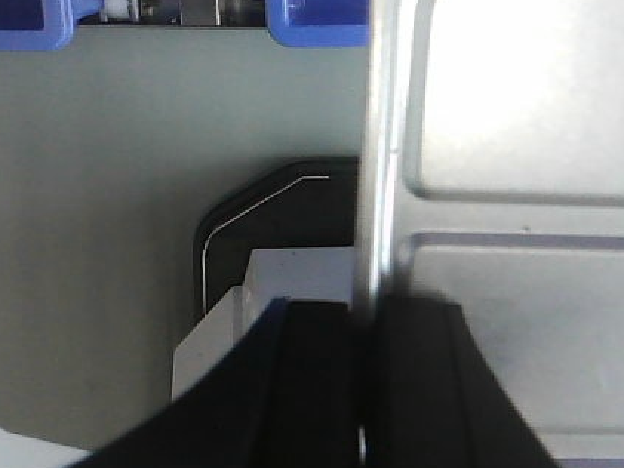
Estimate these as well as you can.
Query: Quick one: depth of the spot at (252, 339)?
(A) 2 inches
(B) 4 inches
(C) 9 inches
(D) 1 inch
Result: (B)
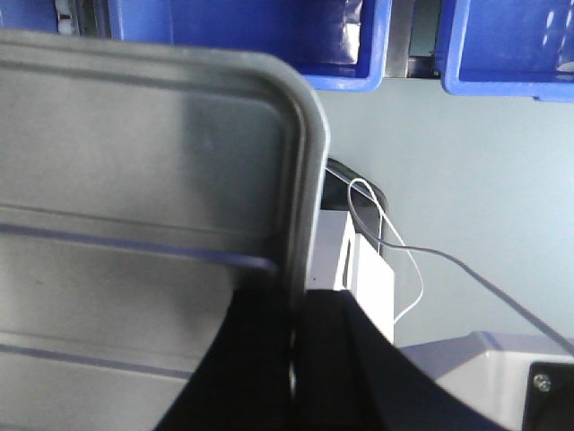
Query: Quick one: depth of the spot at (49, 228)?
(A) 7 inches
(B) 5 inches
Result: (B)
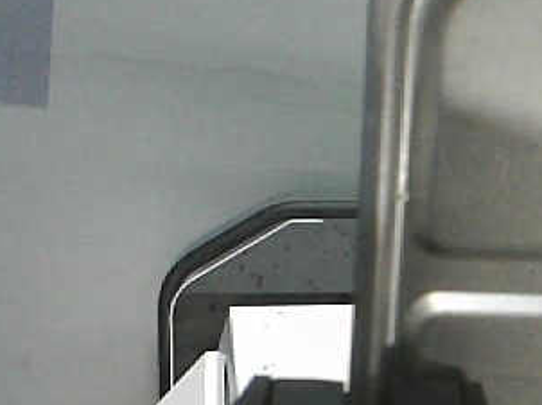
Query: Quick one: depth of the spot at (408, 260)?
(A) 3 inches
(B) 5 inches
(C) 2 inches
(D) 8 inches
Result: (B)
